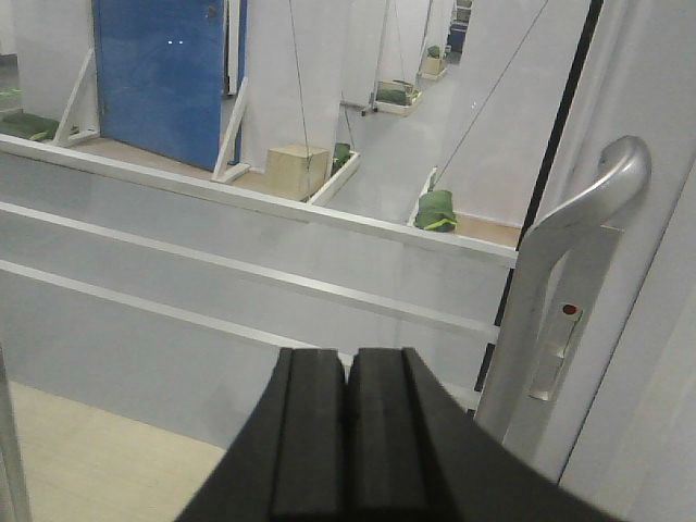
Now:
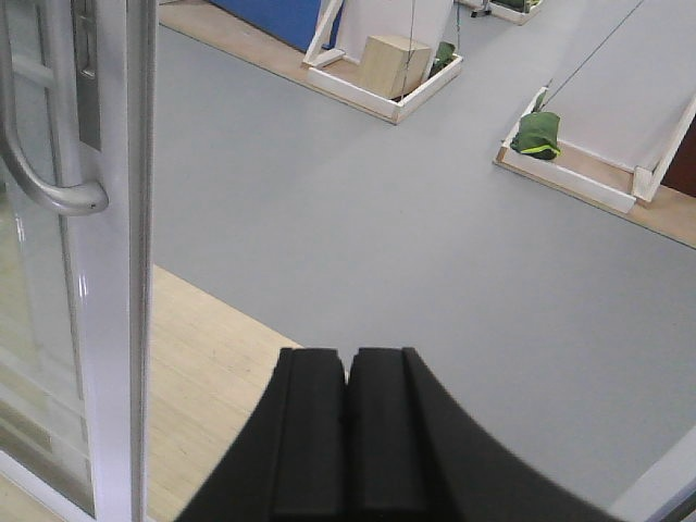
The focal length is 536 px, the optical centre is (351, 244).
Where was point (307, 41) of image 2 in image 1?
[213, 161]
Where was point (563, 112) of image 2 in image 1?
[454, 187]
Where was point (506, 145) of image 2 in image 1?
[410, 224]
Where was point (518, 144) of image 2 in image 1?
[420, 222]
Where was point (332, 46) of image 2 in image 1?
[237, 161]
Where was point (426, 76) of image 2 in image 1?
[329, 175]
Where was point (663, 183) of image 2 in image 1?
hidden
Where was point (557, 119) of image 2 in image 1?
[449, 194]
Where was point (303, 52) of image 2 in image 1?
[211, 171]
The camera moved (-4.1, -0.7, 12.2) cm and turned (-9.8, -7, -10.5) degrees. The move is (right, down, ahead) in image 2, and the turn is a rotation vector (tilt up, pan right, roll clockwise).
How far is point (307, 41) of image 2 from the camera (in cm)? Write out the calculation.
Same point in image 1: (213, 161)
Lens distortion: small
Corrected for the turn = (213, 161) rotated by (9.8, 7, 10.5) degrees = (302, 48)
Parallax in y = 48 - 41 = 7 px, too small to triangulate
Depth by eye ≈ 312.2 cm
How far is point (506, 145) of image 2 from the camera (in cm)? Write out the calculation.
Same point in image 1: (410, 224)
Lens distortion: small
Corrected for the turn = (410, 224) rotated by (9.8, 7, 10.5) degrees = (491, 147)
Parallax in x = 491 - 506 = -15 px
Pixels from centre = 491 - 351 = 140 px
Depth = (focal length * move right - pixels from centre * move ahead) / parallax = (536 * (-4.1) - 140 * 12.2) / (-15) = (-2197.6 - 1708) / (-15) = -3905.6 / (-15) = 260.4 cm
